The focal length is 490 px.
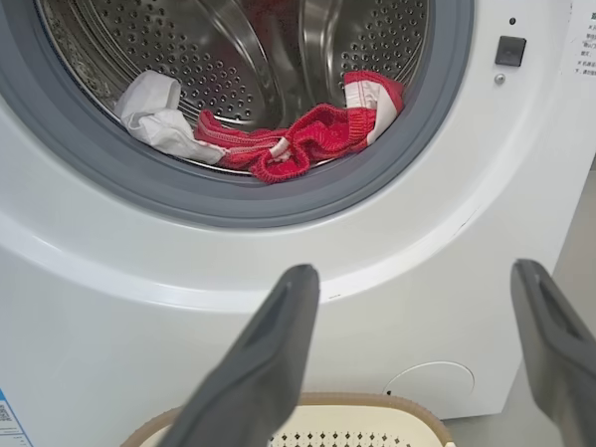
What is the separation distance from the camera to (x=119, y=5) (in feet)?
2.316

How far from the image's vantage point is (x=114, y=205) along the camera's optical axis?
438mm

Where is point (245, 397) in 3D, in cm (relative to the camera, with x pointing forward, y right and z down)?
(7.6, -0.7, 2.6)

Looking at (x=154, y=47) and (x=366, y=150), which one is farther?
(x=154, y=47)

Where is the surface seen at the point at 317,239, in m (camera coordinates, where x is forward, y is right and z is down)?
(0.452, 0.019, 0.016)

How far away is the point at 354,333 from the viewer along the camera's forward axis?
0.490 m

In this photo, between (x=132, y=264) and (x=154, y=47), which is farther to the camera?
(x=154, y=47)

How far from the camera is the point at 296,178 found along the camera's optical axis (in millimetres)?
468

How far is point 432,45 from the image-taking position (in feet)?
1.173

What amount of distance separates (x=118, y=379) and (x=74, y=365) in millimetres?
40

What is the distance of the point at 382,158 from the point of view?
0.405 m

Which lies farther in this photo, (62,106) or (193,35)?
(193,35)

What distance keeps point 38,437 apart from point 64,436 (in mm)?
24

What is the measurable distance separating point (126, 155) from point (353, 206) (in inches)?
7.33

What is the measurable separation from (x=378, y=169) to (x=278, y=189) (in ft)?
0.302

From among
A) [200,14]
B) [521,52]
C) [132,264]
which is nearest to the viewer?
[521,52]

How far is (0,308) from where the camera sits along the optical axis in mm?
467

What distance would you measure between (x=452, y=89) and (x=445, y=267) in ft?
0.551

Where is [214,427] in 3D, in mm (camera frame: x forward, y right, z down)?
(72, -11, 28)

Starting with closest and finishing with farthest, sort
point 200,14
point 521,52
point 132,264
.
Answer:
point 521,52, point 132,264, point 200,14

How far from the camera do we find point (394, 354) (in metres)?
0.509

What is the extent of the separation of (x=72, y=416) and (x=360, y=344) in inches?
11.60

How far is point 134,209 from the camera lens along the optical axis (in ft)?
1.445
